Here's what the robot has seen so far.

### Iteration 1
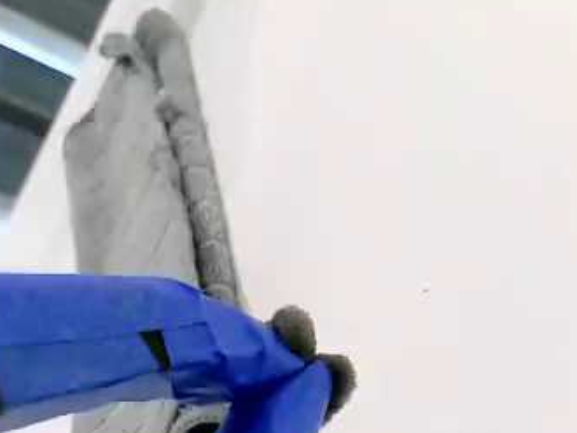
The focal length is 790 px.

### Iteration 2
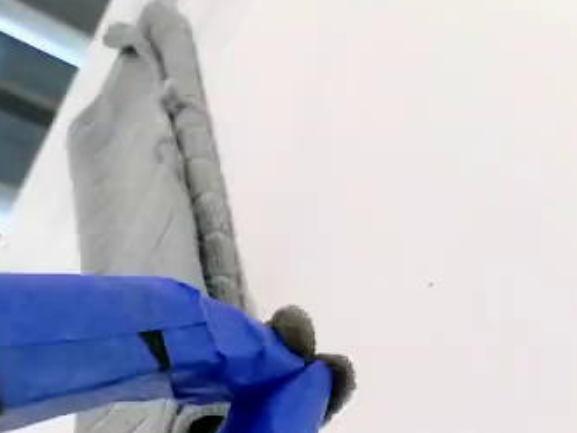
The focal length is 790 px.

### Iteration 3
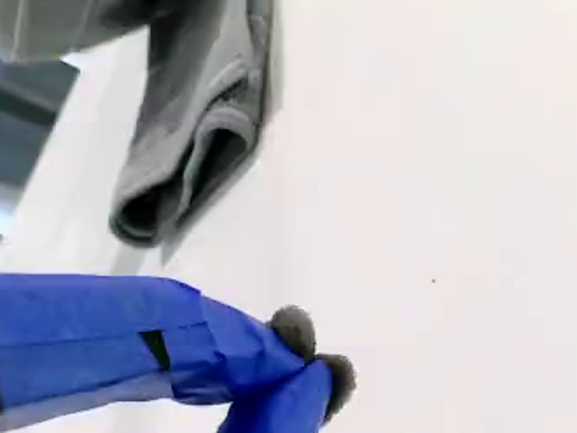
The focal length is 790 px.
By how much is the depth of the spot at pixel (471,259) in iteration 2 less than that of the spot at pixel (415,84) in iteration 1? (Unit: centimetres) 4.6
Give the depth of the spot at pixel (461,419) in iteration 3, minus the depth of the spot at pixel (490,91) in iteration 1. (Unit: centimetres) -3.1
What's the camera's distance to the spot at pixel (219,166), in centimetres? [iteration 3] 30.6
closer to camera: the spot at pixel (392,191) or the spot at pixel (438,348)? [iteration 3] spot at pixel (438,348)
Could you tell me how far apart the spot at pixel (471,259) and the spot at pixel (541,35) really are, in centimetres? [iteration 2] 5.2
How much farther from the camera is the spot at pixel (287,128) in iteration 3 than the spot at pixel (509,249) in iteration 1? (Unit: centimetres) 11.5
